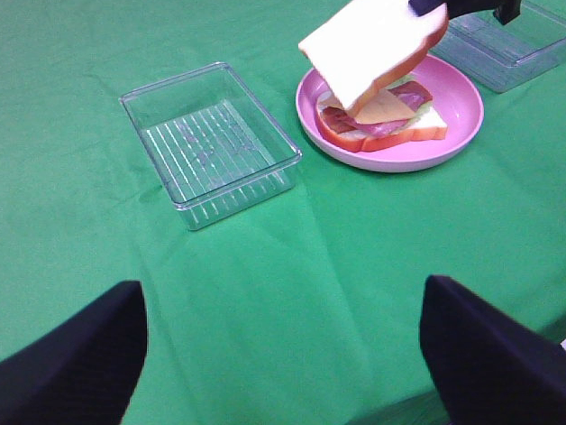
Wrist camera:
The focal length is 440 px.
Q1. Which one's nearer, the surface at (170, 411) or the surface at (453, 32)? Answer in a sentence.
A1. In this photo, of the surface at (170, 411) and the surface at (453, 32), the one closer to the camera is the surface at (170, 411).

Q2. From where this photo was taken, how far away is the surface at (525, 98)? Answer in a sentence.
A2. From the viewpoint of this photo, the surface at (525, 98) is 547 mm away.

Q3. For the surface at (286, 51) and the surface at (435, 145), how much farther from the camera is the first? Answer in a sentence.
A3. From the viewpoint, the surface at (286, 51) is farther than the surface at (435, 145) by approximately 134 mm.

